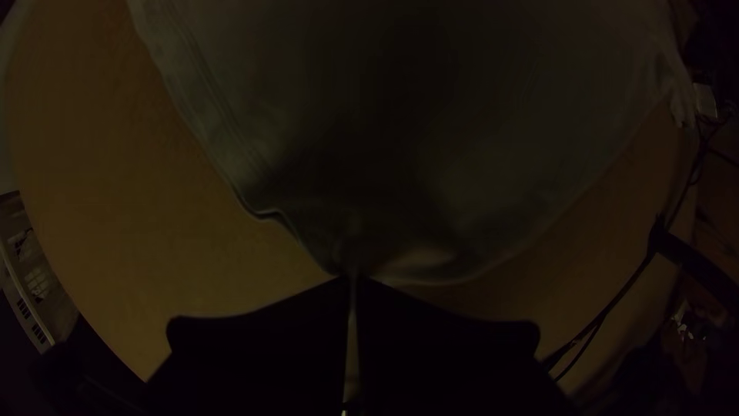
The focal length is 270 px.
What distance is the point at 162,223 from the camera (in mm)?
131

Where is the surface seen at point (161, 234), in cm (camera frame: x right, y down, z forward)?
(-11.9, 1.5, 13.4)

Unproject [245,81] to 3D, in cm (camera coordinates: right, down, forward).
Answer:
(-5.2, -6.2, 11.0)

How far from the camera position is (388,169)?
11.3 cm

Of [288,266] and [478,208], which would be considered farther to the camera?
[288,266]

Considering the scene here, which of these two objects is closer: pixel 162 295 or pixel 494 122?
pixel 494 122

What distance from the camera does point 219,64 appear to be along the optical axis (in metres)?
0.106

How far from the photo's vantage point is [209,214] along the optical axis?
0.428ft

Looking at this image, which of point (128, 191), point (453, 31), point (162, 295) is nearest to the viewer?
point (453, 31)

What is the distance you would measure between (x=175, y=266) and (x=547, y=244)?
0.799 ft

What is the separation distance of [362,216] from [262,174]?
4.8 centimetres

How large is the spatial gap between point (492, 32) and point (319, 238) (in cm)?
13.9

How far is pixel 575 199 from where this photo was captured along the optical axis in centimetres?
12.8

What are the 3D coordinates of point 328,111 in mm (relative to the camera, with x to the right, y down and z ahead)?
(-11, -44, 110)

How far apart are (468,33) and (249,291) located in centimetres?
18.7

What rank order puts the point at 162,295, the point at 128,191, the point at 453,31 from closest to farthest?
the point at 453,31 → the point at 128,191 → the point at 162,295

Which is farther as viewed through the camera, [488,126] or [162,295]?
[162,295]

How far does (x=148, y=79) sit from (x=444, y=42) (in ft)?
0.531

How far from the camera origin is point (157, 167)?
0.121 metres

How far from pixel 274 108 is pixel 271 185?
0.035m

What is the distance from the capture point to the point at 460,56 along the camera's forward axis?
107 millimetres

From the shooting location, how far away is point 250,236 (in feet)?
0.441

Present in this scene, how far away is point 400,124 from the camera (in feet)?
0.352
